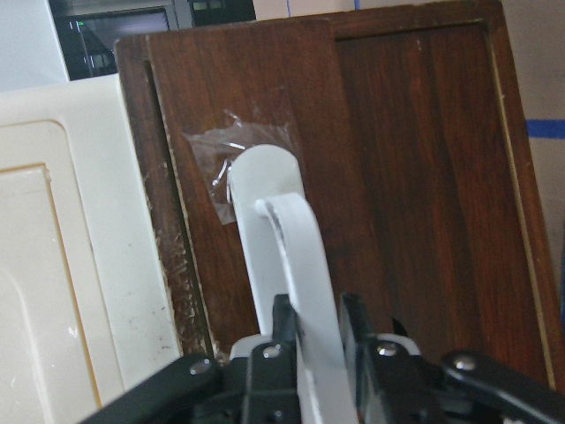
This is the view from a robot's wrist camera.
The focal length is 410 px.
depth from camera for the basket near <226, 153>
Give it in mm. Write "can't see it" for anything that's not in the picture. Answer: can't see it
Where in the image do you see the white handle, and how far from the camera (in mm)? Write "can't see it" for anything that's not in the picture. Answer: <297, 255>, 141 millimeters
